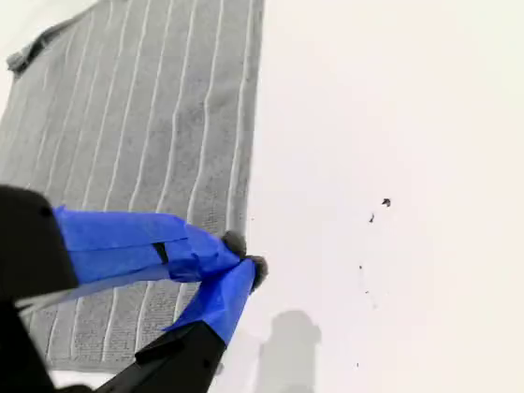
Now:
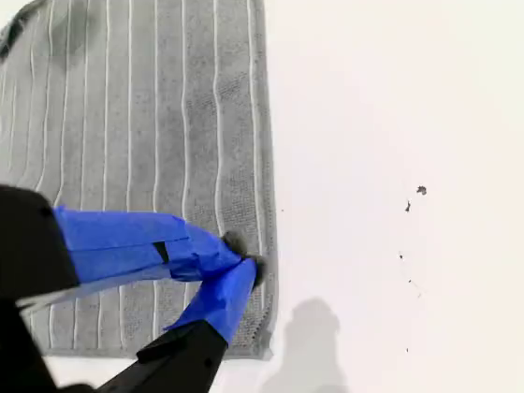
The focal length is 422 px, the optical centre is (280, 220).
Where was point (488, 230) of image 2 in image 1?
[451, 243]
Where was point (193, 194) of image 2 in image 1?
[168, 200]
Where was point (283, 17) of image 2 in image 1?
[278, 42]
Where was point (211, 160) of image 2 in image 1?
[192, 168]
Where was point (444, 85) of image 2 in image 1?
[419, 104]
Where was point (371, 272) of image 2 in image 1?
[331, 283]
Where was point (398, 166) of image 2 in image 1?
[368, 178]
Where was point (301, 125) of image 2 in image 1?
[281, 138]
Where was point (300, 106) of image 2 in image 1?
[283, 121]
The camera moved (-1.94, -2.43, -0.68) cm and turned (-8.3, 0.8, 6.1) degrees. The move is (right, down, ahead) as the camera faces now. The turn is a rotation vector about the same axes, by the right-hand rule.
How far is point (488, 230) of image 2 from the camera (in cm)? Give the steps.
Same point in image 1: (451, 243)
Lens distortion: small
Corrected for the turn = (451, 243) rotated by (8.3, -0.8, -6.1) degrees = (443, 164)
Disparity in y = 164 - 230 = -66 px
Pixels from centre = 164 - 220 = -56 px
Depth = (focal length · move down - pixels from centre · move ahead) / disparity = (422 · (-2.43) - (-56) · (-0.68)) / (-66) = (-1025.46 - 38.08) / (-66) = -1063.54 / (-66) = 16.1 cm
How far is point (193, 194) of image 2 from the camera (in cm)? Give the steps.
Same point in image 1: (168, 200)
Lens distortion: small
Corrected for the turn = (168, 200) rotated by (8.3, -0.8, -6.1) degrees = (155, 150)
Disparity in y = 150 - 194 = -44 px
Pixels from centre = 150 - 220 = -70 px
Depth = (focal length · move down - pixels from centre · move ahead) / disparity = (422 · (-2.43) - (-70) · (-0.68)) / (-44) = (-1025.46 - 47.6) / (-44) = -1073.06 / (-44) = 24.4 cm
